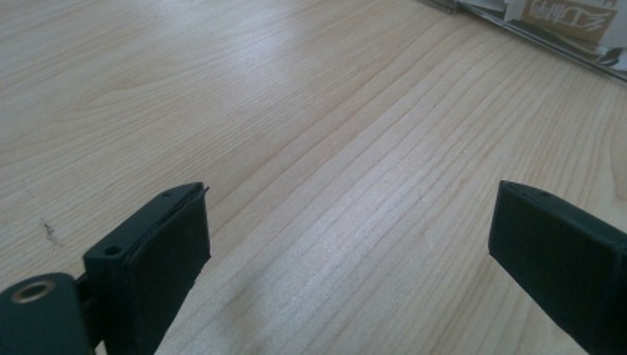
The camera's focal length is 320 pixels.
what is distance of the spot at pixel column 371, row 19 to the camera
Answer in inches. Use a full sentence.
Along the camera's viewing axis, the spot at pixel column 371, row 19 is 8.7 inches out.
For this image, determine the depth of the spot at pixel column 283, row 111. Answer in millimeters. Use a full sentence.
Measured from the camera, the spot at pixel column 283, row 111 is 173 millimeters away.
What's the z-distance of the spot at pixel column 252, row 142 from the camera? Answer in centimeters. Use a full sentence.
Seen from the camera, the spot at pixel column 252, row 142 lies at a depth of 16.2 centimeters.
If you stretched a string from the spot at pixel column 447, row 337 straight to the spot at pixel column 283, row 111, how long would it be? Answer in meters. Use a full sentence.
The actual distance between the spot at pixel column 447, row 337 and the spot at pixel column 283, row 111 is close to 0.128 meters.
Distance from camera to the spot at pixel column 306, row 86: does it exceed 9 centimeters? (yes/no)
Yes
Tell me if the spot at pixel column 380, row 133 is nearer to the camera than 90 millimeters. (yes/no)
No
